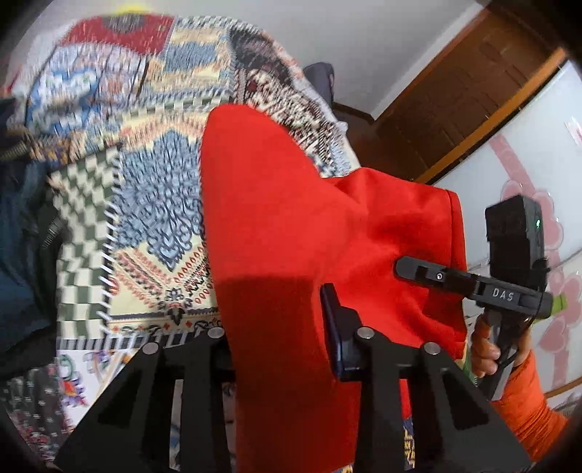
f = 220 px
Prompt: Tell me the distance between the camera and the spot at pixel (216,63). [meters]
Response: approximately 0.300 metres

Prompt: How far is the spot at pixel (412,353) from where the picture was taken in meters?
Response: approximately 0.068 metres

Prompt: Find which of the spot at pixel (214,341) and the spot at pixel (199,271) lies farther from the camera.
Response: the spot at pixel (199,271)

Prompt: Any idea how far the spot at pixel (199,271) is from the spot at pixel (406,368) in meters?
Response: approximately 0.153 metres

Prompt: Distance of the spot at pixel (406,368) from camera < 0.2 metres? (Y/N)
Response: Y

